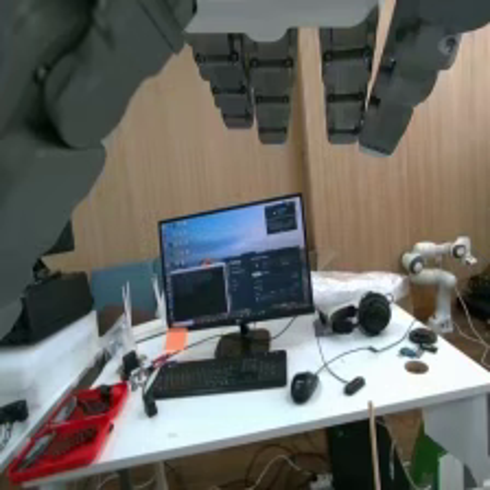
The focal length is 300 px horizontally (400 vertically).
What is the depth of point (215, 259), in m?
1.105
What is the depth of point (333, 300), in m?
1.131
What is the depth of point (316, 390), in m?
0.826
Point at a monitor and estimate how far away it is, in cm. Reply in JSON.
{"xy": [246, 263], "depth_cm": 108.8}
